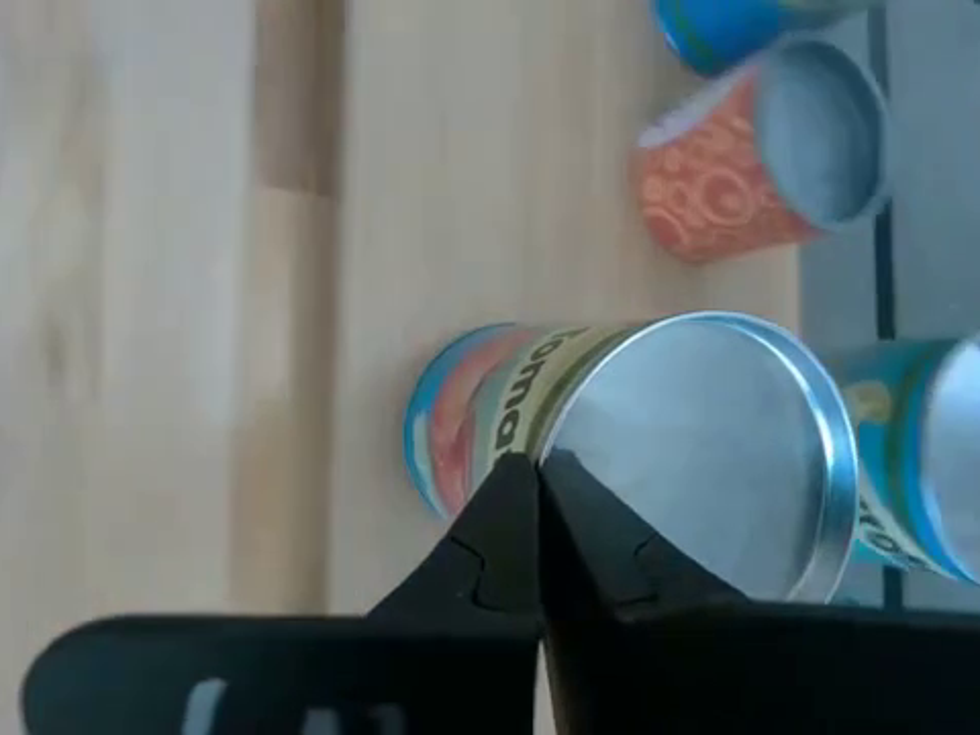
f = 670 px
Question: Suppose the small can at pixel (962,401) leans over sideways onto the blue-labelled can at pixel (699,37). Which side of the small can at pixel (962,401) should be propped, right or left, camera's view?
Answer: left

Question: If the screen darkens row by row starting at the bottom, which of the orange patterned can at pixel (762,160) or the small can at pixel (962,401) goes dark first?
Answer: the small can

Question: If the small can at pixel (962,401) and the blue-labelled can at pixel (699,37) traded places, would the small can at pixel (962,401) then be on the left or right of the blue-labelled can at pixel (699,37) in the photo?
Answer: left

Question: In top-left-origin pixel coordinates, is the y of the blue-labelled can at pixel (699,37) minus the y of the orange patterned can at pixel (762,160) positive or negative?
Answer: negative

